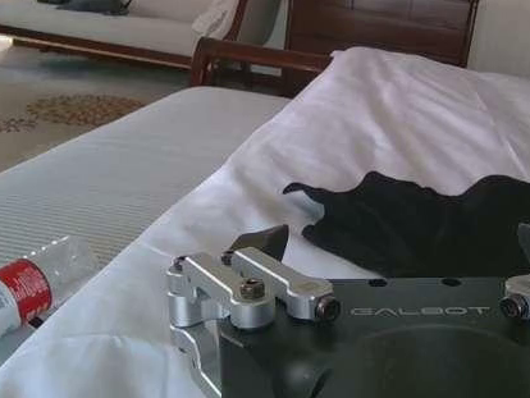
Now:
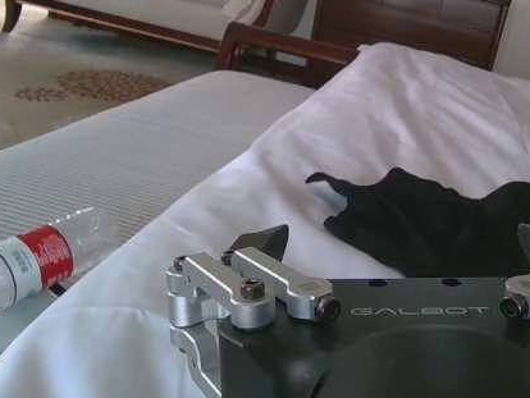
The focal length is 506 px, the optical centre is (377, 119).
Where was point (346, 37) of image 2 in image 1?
[318, 44]
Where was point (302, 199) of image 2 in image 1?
[280, 210]
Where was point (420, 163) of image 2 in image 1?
[397, 164]
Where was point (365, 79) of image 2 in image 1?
[339, 85]
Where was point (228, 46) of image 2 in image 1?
[200, 62]
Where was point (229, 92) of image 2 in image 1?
[204, 108]
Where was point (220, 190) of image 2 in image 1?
[198, 207]
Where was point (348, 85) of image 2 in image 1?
[323, 92]
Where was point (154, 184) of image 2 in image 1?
[132, 208]
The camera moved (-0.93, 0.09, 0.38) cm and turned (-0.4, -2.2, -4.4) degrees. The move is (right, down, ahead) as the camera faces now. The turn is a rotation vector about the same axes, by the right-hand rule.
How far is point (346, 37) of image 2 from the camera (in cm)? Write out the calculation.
Same point in image 1: (318, 44)
Lens distortion: small
Without the rotation = (318, 44) rotated by (0.4, 2.2, 4.4) degrees = (344, 37)
Parallax in x = 344 - 346 = -2 px, too small to triangulate
Estimated depth ≈ 319.0 cm
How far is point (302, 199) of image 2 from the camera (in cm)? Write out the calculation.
Same point in image 1: (280, 210)
Lens distortion: small
Without the rotation = (280, 210) rotated by (0.4, 2.2, 4.4) degrees = (294, 199)
Parallax in x = 294 - 302 = -8 px, too small to triangulate
Estimated depth ≈ 48.6 cm
